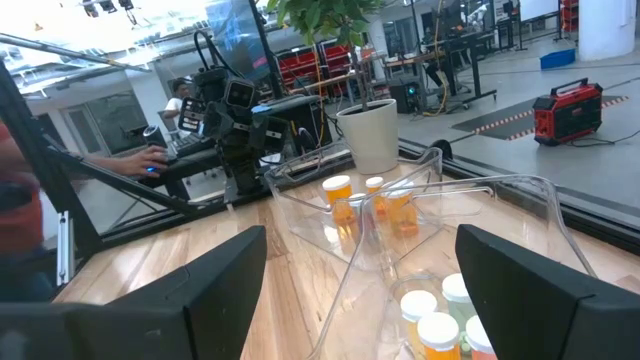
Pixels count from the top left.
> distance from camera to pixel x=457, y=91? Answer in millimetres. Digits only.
4642
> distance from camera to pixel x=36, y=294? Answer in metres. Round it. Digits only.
0.60
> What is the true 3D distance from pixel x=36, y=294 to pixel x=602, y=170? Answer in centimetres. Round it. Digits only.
299
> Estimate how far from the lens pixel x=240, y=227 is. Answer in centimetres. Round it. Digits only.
63
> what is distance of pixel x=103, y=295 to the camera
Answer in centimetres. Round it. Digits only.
52
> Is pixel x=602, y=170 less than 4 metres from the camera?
Yes
